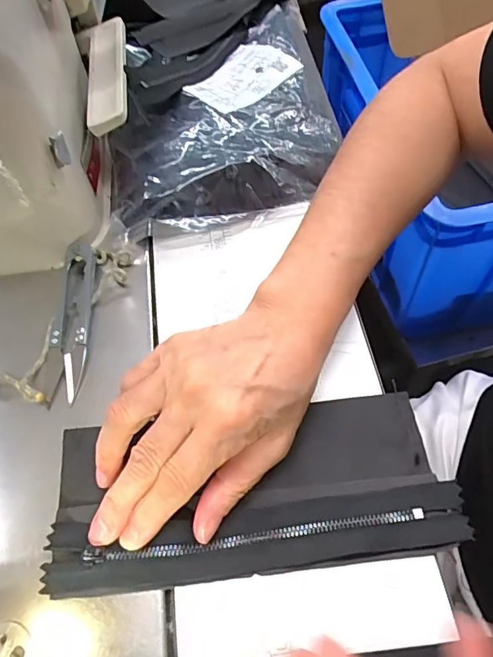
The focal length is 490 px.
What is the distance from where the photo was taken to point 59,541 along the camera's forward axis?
0.225 m

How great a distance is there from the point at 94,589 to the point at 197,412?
0.094m

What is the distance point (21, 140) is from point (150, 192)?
82 mm

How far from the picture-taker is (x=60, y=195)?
11.09 inches

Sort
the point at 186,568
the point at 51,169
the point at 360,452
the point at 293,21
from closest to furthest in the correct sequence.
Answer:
the point at 186,568, the point at 360,452, the point at 51,169, the point at 293,21

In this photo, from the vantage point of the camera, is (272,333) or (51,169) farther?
(51,169)

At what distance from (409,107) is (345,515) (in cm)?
23.2

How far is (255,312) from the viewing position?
25.5 cm

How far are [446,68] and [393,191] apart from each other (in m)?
0.088

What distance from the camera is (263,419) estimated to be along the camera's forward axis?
0.215 metres

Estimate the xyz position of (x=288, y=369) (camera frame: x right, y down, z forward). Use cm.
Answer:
(2.0, 2.0, 23.1)

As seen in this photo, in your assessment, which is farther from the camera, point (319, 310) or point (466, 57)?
point (466, 57)

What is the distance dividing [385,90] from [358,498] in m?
0.245

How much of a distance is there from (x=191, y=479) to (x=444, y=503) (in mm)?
117

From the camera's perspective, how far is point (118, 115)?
0.933 feet

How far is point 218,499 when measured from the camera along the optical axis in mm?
223

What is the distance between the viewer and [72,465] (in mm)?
248

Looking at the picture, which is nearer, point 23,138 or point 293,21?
point 23,138

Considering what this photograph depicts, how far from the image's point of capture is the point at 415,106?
0.288 m

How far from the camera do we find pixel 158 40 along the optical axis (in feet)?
1.272

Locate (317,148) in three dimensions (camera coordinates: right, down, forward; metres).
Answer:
(0.050, -0.129, 0.348)

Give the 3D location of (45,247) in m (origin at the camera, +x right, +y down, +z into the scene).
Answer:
(-0.126, -0.051, 0.305)

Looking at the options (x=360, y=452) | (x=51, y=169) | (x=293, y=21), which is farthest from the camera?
(x=293, y=21)
